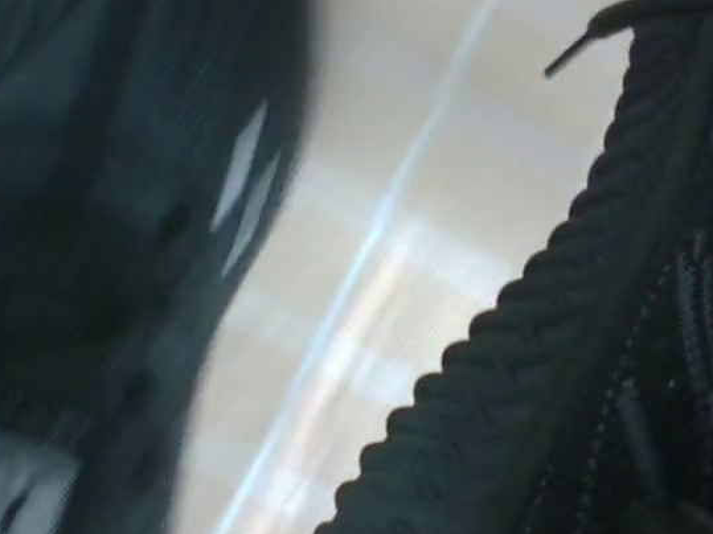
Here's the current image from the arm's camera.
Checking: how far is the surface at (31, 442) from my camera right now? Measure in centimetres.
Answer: Roughly 19.3 centimetres.
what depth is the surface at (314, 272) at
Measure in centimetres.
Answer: Roughly 31.2 centimetres.
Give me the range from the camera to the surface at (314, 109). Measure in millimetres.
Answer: Roughly 312 millimetres.
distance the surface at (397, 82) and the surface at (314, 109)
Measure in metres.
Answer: Roughly 0.024 metres.
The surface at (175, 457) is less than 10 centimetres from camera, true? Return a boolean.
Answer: False
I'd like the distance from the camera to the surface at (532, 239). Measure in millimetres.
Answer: Roughly 330 millimetres.
